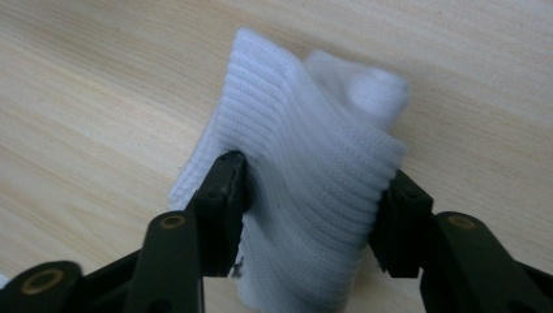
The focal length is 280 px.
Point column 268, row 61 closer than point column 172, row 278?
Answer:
No
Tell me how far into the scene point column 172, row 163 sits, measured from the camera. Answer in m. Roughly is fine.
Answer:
0.13 meters
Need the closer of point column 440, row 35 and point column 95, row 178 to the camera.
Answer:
Point column 440, row 35
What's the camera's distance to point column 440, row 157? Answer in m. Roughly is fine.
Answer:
0.11 meters
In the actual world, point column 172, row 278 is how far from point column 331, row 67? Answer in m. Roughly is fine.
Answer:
0.08 meters
